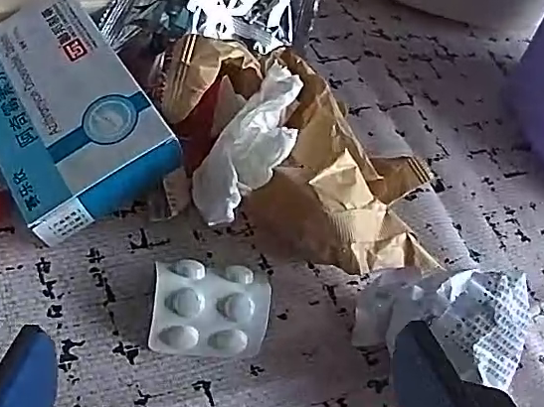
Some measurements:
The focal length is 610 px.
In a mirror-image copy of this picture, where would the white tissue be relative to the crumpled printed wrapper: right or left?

right

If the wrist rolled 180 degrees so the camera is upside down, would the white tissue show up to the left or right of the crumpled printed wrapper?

right

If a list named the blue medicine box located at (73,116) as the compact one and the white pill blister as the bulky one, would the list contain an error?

yes

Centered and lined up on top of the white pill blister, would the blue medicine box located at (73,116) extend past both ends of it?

yes

